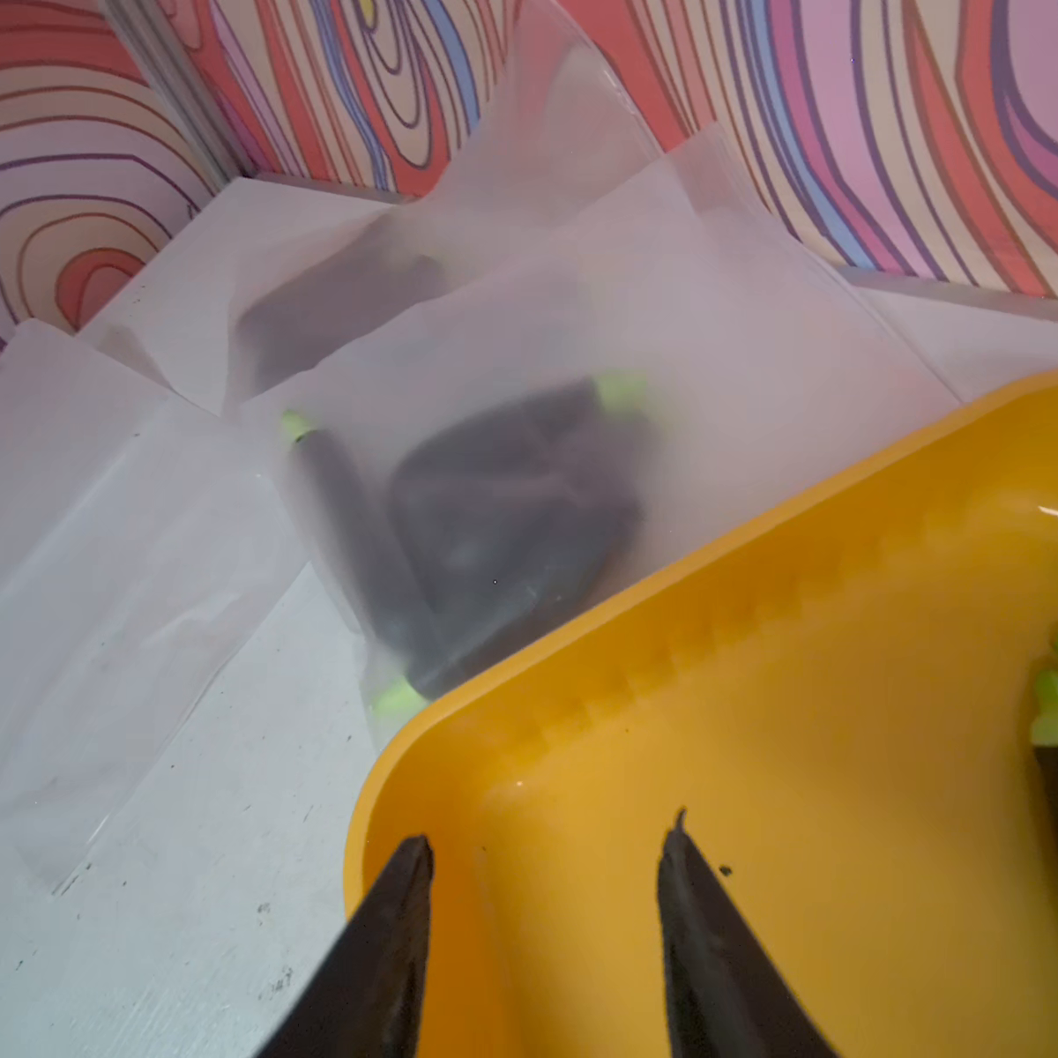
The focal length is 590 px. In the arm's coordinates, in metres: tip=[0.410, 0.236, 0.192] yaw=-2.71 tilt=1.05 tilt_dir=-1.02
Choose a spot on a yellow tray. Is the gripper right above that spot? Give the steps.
Yellow tray: pixel (741, 644)
Where the gripper would land: (633, 911)
Gap right in the picture ≈ 0.057 m
Gap up in the picture ≈ 0.099 m
Picture right, in the arm's axes = (cos(yaw), sin(yaw)) = (cos(-2.71), sin(-2.71)) = (-0.908, -0.418)
Picture up, in the arm's axes = (-sin(yaw), cos(yaw)) = (0.418, -0.908)
Move = gap right × picture right + gap up × picture up = 0.057 × (-0.908, -0.418) + 0.099 × (0.418, -0.908) = (-0.010, -0.114) m
Target = tip + move = (0.410, 0.236) + (-0.010, -0.114) = (0.400, 0.122) m
Length of the move = √((-0.010)² + (-0.114)²) = 0.114 m
Lined up (within 0.02 m)? 0.114 ≥ 0.02, so no
